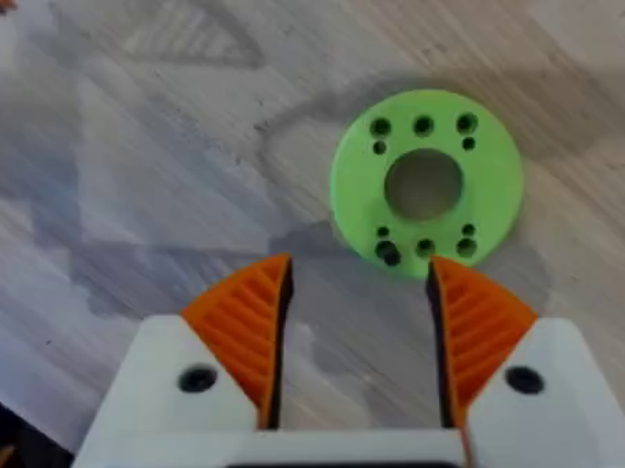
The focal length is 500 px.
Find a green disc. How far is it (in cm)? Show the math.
Location: (427, 171)
Endpoints: (331, 184), (523, 184)
Size in pixels = 523 - 331 = 192 px
Real size ≈ 8.8 cm
Distance = focal length * real size / size in pixels = 500 * 8.8 / 192 = 22.9 cm
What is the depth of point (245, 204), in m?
0.263
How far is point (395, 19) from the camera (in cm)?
23.3
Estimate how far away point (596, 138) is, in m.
0.237
